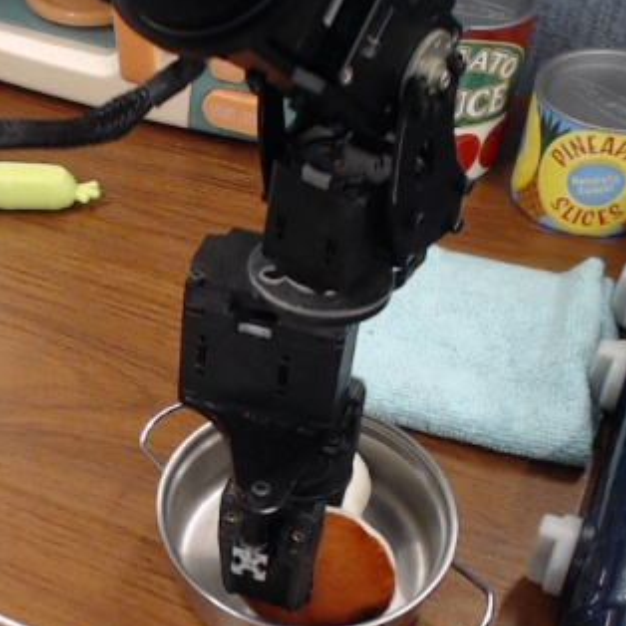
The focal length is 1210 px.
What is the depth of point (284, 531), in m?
0.34
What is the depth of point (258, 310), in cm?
33.0
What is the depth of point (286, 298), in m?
0.32
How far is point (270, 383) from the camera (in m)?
0.34
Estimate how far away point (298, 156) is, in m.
0.31
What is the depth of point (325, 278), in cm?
31.9
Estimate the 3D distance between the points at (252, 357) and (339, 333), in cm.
2.8
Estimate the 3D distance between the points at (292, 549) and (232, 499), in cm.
2.3
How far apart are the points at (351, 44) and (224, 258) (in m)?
0.09
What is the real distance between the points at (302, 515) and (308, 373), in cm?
4.0
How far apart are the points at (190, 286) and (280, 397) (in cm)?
4.2
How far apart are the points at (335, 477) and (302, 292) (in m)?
0.10
